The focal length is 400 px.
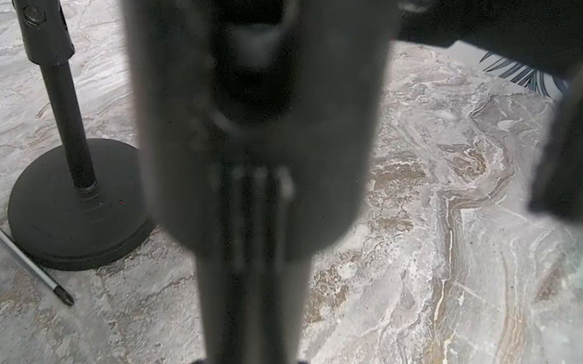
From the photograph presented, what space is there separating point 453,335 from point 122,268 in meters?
0.241

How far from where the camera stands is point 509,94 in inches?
20.91

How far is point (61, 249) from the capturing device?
10.62 inches

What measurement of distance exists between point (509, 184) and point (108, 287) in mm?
378

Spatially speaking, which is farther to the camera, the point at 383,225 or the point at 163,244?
the point at 383,225

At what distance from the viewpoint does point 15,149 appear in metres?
0.330

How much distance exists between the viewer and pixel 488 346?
309 millimetres

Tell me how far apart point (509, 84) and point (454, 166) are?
0.200 metres

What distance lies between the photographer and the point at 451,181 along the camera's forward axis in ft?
1.347

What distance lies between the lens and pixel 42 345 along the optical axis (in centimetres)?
24.4

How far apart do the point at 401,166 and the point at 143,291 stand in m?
0.263

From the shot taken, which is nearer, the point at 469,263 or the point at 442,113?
the point at 469,263

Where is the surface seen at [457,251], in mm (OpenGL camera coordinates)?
(136, -53, -358)

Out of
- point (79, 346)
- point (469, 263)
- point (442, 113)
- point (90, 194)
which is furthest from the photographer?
point (442, 113)

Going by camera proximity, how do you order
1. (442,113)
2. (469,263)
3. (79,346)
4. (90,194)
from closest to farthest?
(79,346)
(90,194)
(469,263)
(442,113)

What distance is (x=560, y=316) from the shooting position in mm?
337

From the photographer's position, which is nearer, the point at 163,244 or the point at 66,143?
the point at 66,143

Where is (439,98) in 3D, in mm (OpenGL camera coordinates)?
(174, 95, -498)

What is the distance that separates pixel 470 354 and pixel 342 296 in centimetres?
9.3

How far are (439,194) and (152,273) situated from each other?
267 mm

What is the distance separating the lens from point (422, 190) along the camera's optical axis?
395 millimetres

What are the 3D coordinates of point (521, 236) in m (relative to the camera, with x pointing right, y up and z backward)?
(0.200, -0.043, -0.382)

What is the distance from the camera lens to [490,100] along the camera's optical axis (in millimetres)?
515
